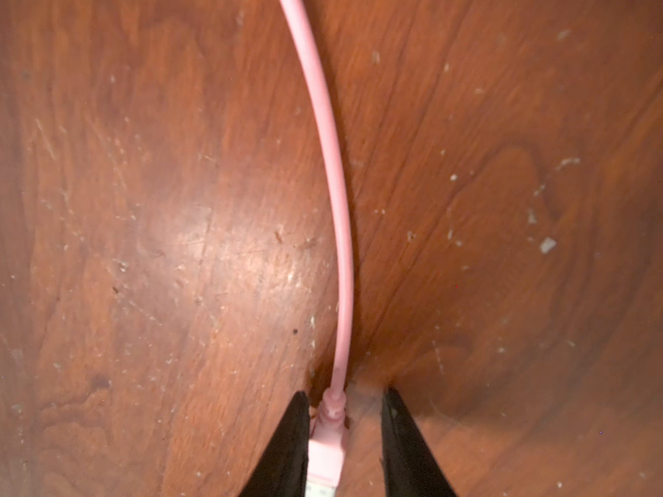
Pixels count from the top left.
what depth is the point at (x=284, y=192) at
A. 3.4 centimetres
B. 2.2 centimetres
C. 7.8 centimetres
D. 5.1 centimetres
C
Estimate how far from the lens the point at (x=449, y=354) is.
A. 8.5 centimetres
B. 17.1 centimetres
A
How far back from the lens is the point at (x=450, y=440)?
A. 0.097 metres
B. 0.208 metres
A
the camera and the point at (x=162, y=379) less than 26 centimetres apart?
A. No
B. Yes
B
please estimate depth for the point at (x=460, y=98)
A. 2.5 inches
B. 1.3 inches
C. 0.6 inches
A
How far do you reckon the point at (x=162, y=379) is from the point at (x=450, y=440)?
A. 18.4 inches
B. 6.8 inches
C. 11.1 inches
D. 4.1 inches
D
